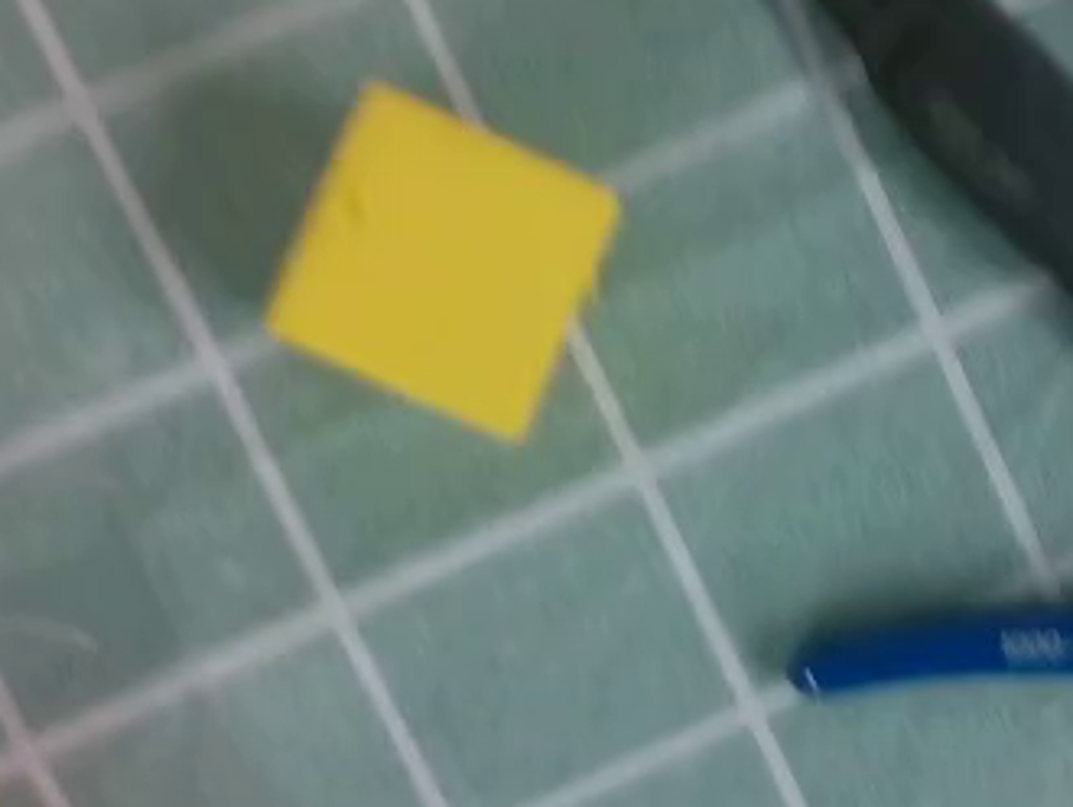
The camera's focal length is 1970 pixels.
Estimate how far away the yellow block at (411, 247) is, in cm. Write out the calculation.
Physical span ≈ 3.4 cm
Endpoints: (314, 205), (570, 317)
Apparent span = sqrt((570 - 314)^2 + (317 - 205)^2) = 279 px
Distance from the camera = focal length * physical span / apparent span = 1970 * 3.4 / 279 = 24.0 cm
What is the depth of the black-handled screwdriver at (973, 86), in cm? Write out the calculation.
Physical span ≈ 2.0 cm
Endpoints: (917, 141), (1027, 34)
Apparent span = sqrt((1027 - 917)^2 + (141 - 34)^2) = 153 px
Distance from the camera = focal length * physical span / apparent span = 1970 * 2.0 / 153 = 25.8 cm
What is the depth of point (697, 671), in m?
0.290
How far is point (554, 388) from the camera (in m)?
0.284
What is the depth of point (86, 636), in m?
0.285
